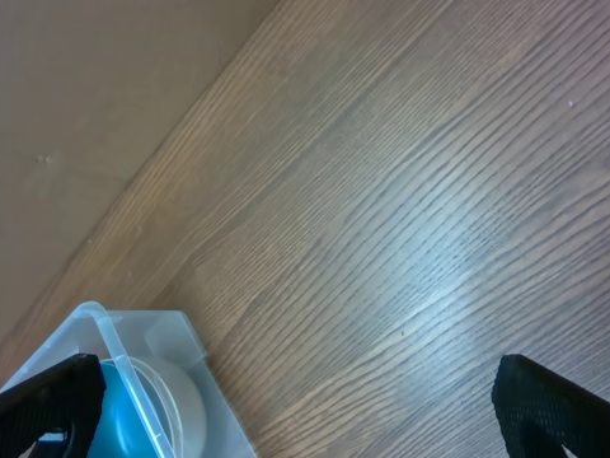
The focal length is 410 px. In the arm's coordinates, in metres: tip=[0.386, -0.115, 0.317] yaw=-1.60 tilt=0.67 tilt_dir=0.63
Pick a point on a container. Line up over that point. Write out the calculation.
Container: at (145, 342)
Where the gripper would land: (445, 290)
Error right in the image ≈ -0.333 m
Error up in the image ≈ -0.072 m
Image right, in the arm's axes = (cos(yaw), sin(yaw)) = (cos(-1.60), sin(-1.60)) = (-0.029, -1.000)
Image up, in the arm's axes = (-sin(yaw), cos(yaw)) = (1.000, -0.029)
Move = error right · image right + error up · image up = -0.333 · (-0.029, -1.000) + (-0.072) · (1.000, -0.029) = (-0.062, 0.335) m
Goal = tip + move = (0.386, -0.115) + (-0.062, 0.335) = (0.324, 0.220) m
Distance to move = √((-0.062)² + 0.335²) = 0.341 m
Lined up to begin with (within 0.02 m)? 0.341 ≥ 0.02, so no
